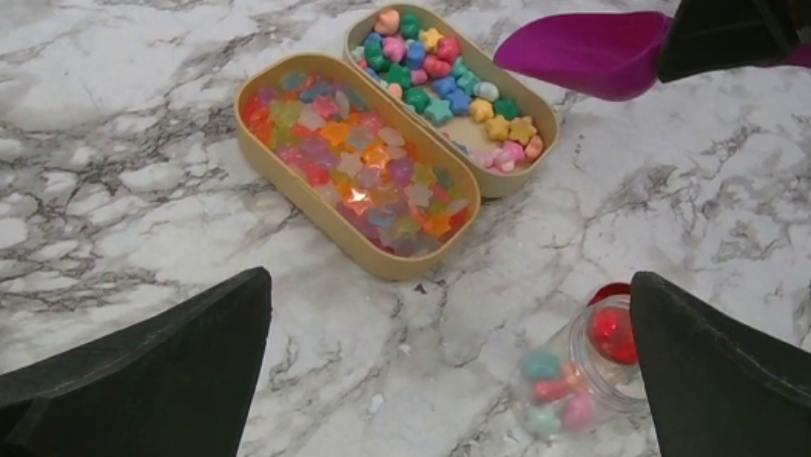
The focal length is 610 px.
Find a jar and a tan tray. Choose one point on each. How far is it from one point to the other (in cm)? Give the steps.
Jar: at (580, 382), depth ≈ 43.4 cm
Tan tray: at (381, 263), depth ≈ 41.2 cm
Offset in the image plane ≈ 16.4 cm
Depth offset = 43.4 - 41.2 = 2.2 cm
Straight-line distance = √(offset in the image plane² + depth offset²) = √(16.4² + 2.2²) = 16.5 cm
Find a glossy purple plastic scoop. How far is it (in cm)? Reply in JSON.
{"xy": [600, 54], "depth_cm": 37.7}
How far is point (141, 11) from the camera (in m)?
0.489
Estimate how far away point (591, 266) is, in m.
0.500
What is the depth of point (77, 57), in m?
0.451
